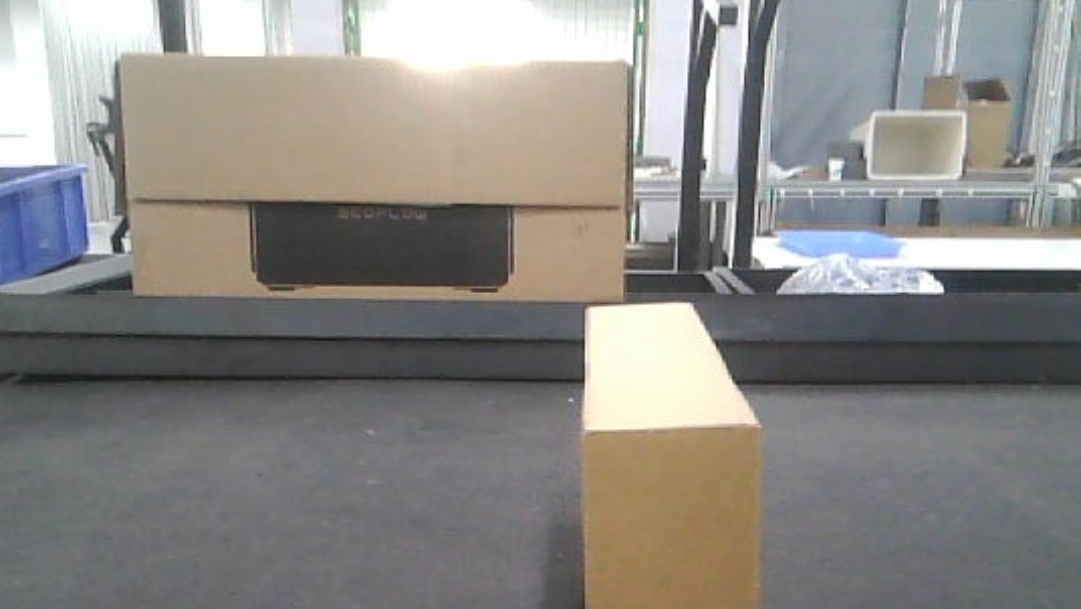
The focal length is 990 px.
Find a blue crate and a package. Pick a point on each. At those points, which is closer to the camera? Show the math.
Blue crate: at (17, 228), depth ≈ 166.3 cm
Package: at (670, 430), depth ≈ 29.5 cm
Depths: 29.5 < 166.3
Closer: package
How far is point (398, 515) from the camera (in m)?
0.626
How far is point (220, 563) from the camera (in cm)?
55.6
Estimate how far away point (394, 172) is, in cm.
93.1
